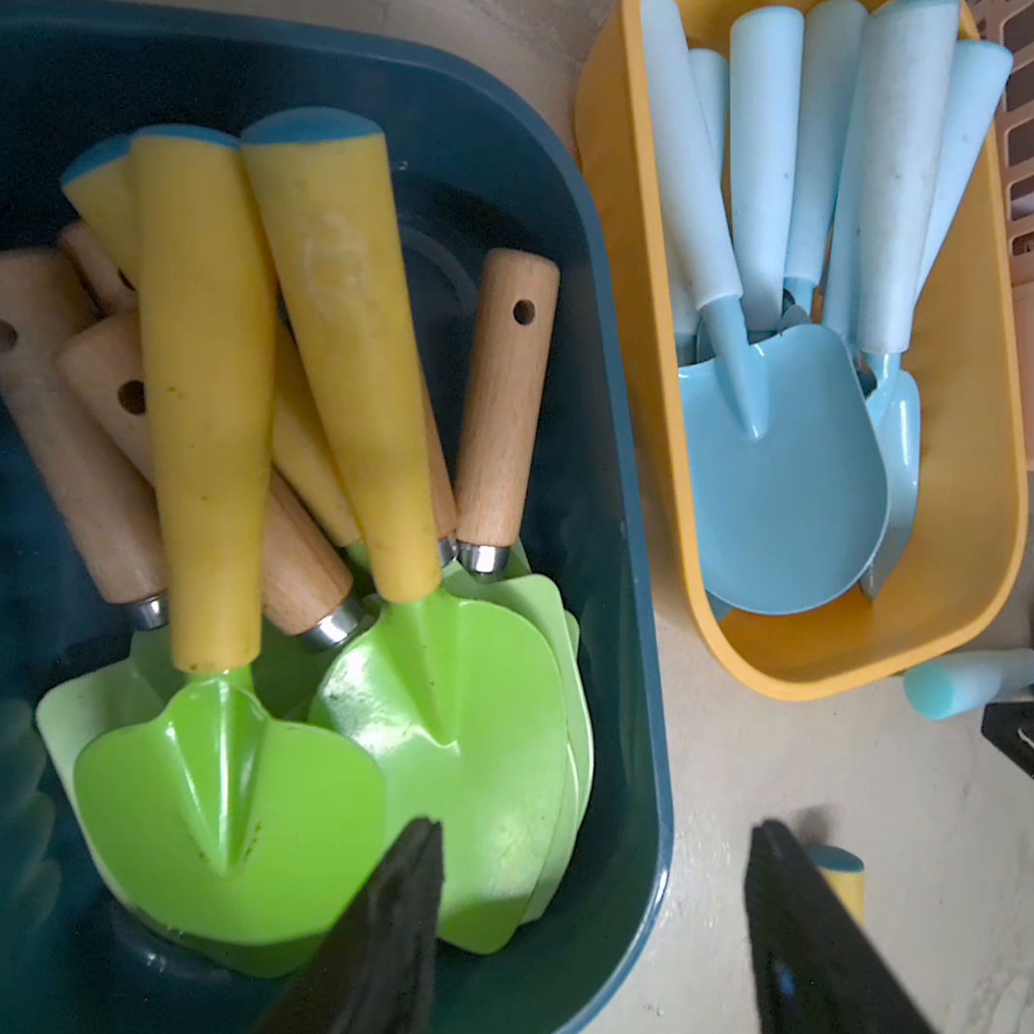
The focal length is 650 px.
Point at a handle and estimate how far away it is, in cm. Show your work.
Location: (315, 155)
Opposite edges: (306, 368), (413, 338)
Size in pixels = √((413 - 306)² + (368 - 338)²) = 111 px
Actual size ≈ 2.1 cm
Depth = focal length · actual size / size in pixels = 650 · 2.1 / 111 = 12.3 cm
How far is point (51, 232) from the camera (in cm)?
17.4
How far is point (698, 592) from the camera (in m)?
0.186
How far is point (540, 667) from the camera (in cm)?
18.9
